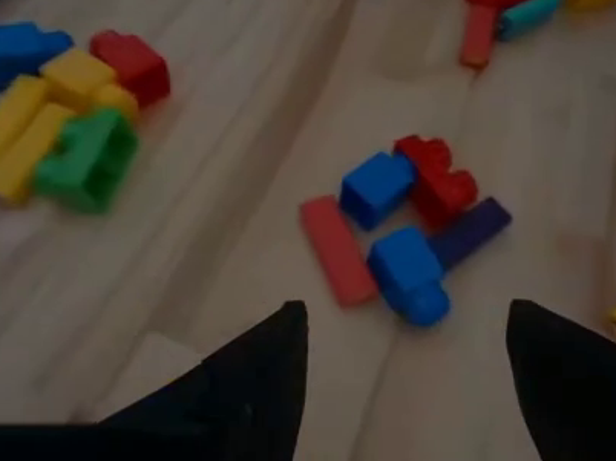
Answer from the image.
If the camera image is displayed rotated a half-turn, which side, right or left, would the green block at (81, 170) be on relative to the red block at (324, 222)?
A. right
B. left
A
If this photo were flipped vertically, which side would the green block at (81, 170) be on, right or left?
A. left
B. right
A
